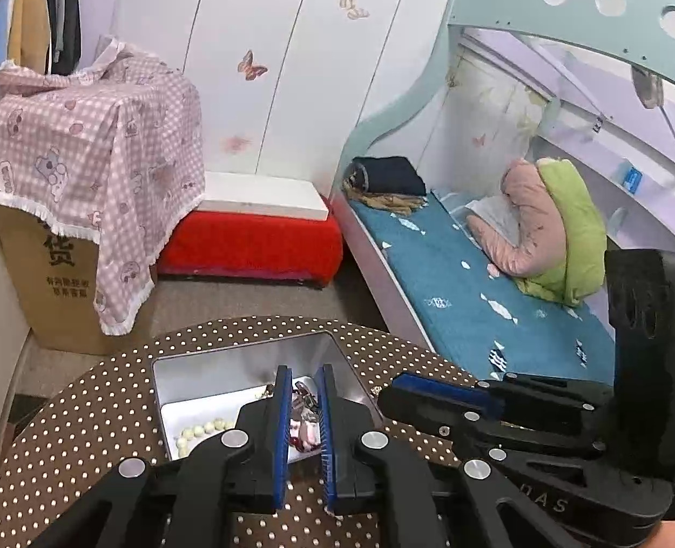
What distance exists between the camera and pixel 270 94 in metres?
1.248

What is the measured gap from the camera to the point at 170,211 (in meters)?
1.012

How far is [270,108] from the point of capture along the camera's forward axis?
1291 millimetres

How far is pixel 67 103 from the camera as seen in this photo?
463 millimetres

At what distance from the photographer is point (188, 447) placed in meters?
0.208

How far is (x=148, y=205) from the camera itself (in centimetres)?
73.8

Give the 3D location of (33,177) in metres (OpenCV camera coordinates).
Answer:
(-0.684, -0.238, 0.500)

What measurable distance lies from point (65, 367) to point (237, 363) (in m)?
1.047

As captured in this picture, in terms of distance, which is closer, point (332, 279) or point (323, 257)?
point (323, 257)

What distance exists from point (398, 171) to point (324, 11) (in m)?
0.783

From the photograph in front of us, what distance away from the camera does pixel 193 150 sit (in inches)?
43.49

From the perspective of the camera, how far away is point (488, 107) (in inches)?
58.94

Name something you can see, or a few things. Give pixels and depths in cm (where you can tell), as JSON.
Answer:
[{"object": "bed", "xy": [467, 275], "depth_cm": 119.2}, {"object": "pink checked cloth", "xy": [89, 145], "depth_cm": 50.6}, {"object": "red bench", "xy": [251, 243], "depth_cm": 127.6}, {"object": "silver metal box", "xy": [219, 369], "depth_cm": 23.3}, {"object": "table", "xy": [100, 415], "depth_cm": 20.2}, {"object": "cream bead bracelet", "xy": [200, 430]}]

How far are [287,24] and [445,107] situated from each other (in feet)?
2.785

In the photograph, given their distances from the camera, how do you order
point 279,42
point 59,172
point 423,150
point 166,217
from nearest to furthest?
1. point 59,172
2. point 166,217
3. point 279,42
4. point 423,150

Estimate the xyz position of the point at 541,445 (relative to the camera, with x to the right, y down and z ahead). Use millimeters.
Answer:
(82, 65, 100)

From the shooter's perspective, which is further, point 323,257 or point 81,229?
point 323,257

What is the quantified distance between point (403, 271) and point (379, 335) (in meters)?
0.720
